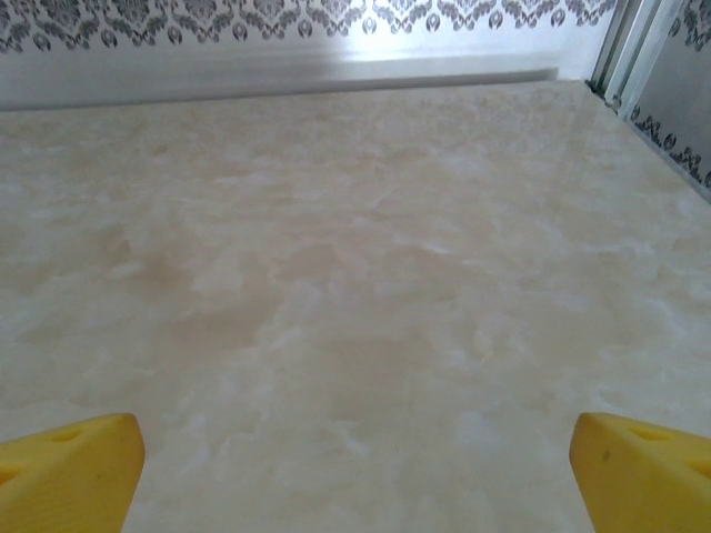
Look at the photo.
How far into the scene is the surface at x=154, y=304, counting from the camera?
~22.8 centimeters
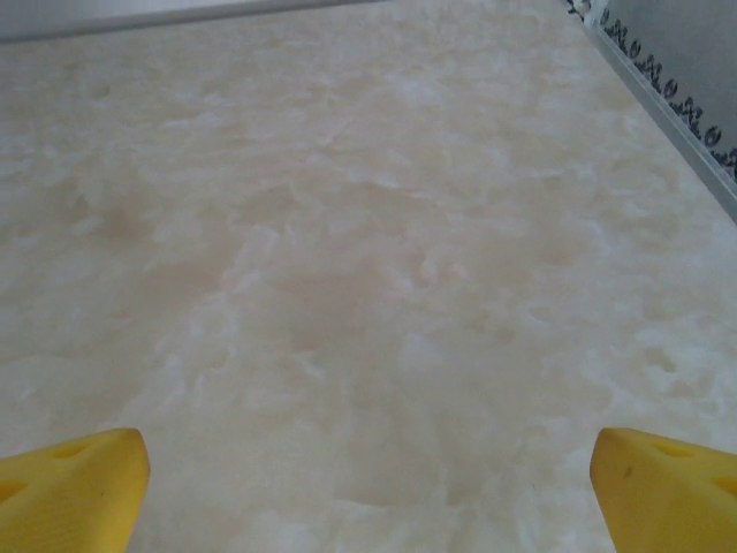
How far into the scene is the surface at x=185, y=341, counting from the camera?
~21.7 centimeters
